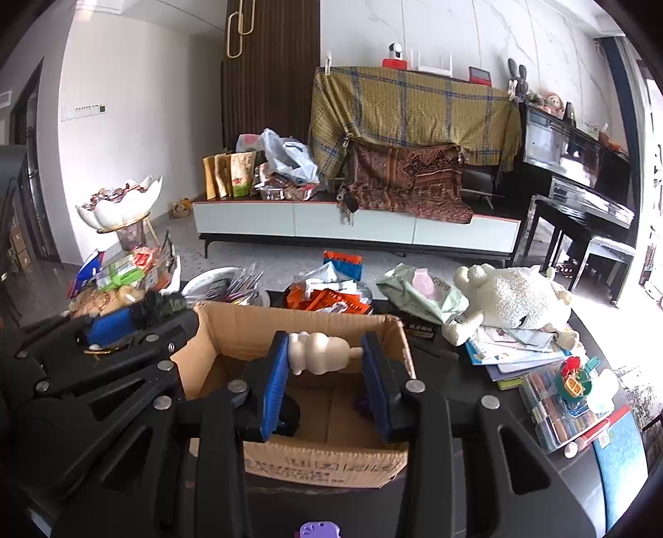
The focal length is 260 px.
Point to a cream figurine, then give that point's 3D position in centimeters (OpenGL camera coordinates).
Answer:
(319, 354), at (-0.2, -3.8, -11.0)

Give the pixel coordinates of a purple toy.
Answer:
[317, 530]

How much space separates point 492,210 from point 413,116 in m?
0.71

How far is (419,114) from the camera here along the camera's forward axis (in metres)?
1.16

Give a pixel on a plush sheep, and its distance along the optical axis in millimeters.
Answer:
(510, 298), 352 millimeters

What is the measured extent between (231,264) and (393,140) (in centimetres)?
119.0

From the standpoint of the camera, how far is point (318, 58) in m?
1.20

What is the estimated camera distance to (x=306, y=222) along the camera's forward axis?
1.35 m

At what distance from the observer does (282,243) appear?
1450 millimetres

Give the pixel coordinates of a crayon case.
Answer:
(560,410)

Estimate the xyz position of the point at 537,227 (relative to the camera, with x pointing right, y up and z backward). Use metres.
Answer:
(1.717, 0.336, -1.504)

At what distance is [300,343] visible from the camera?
0.11m

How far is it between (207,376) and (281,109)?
1641 millimetres

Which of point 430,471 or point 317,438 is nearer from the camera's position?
point 430,471

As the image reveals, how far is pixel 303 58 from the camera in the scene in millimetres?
1209

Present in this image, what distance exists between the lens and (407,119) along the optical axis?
3.910 feet

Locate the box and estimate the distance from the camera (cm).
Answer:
(298, 319), 26.6 cm

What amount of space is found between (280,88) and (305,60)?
25.3 centimetres

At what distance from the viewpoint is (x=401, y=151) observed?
1.28 m

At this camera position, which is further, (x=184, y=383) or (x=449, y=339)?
(x=449, y=339)

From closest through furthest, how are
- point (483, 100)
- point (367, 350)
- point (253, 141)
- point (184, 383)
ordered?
point (367, 350)
point (184, 383)
point (483, 100)
point (253, 141)

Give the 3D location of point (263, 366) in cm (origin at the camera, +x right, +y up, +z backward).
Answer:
(-2.2, -3.5, -8.5)
